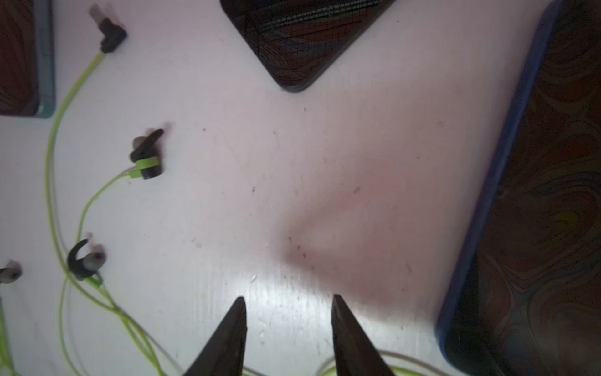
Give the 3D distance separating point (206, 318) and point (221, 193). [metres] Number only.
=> 0.079
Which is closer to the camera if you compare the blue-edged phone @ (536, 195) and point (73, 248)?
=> blue-edged phone @ (536, 195)
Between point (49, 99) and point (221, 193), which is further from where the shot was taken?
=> point (49, 99)
